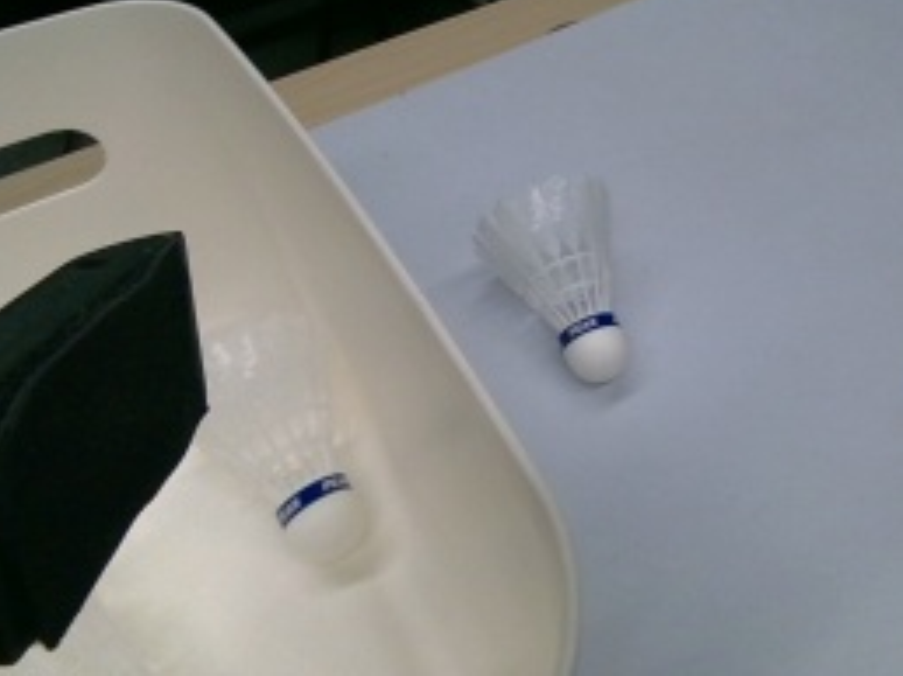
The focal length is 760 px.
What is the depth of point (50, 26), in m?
0.242
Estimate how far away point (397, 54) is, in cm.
53.3
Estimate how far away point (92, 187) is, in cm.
27.9
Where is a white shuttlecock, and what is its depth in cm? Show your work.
Location: (271, 432)
Edges: (222, 458), (337, 431)
Span in pixels = sqrt((337 - 222)^2 + (458 - 431)^2) = 118 px
Physical span: about 4.4 cm
Distance = focal length * physical span / span in pixels = 760 * 4.4 / 118 = 28.3 cm
